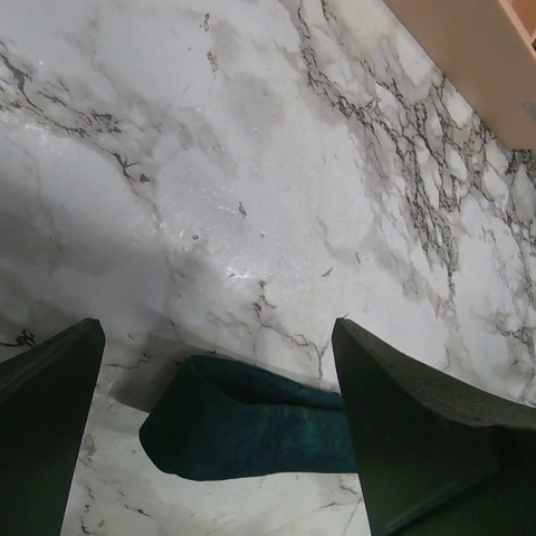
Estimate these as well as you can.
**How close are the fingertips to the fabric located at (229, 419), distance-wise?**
approximately 3.3 cm

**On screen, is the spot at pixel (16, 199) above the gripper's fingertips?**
yes

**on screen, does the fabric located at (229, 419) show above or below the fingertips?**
below

